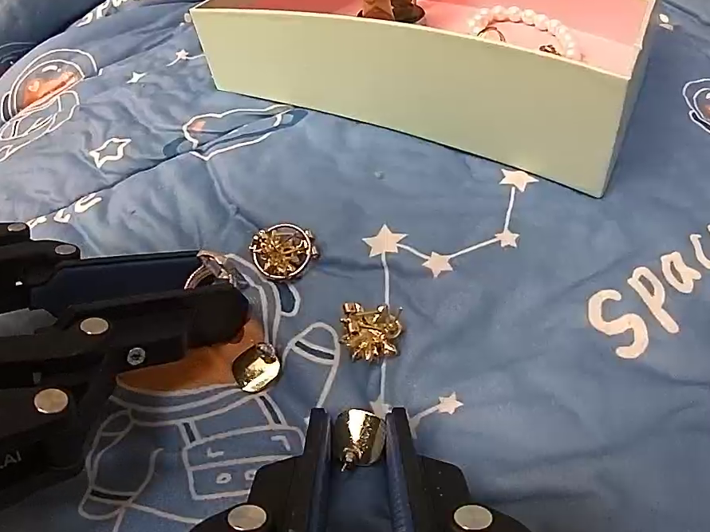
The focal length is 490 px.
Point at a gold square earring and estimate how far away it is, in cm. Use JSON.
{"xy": [258, 367], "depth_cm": 13.4}
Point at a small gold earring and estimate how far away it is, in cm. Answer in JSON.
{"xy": [357, 434], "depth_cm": 11.7}
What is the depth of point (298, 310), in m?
0.14
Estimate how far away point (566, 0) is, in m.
0.23
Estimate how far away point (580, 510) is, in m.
0.10
